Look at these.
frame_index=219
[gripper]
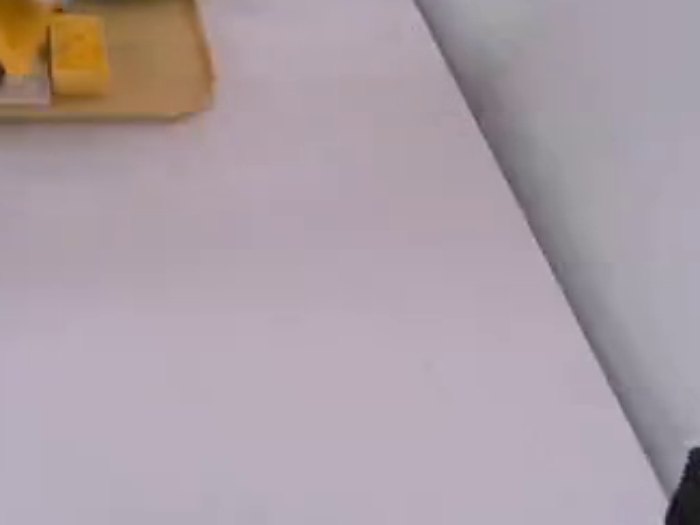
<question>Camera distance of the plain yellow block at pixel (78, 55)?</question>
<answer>497 millimetres</answer>
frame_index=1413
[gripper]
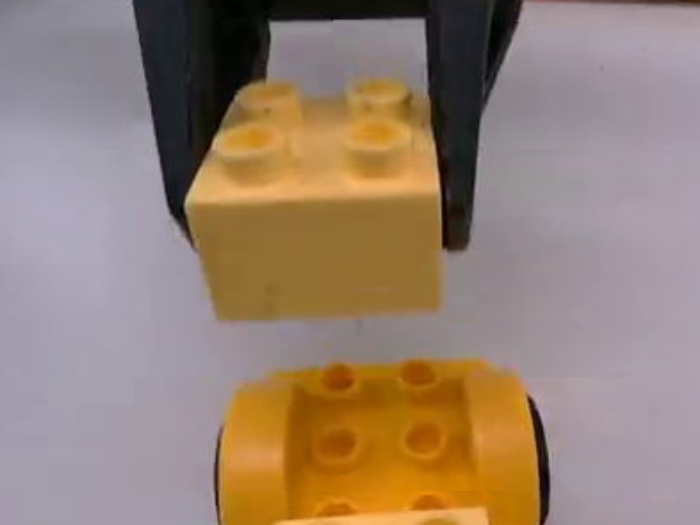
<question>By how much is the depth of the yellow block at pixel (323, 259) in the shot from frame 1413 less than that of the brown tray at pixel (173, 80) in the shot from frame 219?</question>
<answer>444 millimetres</answer>
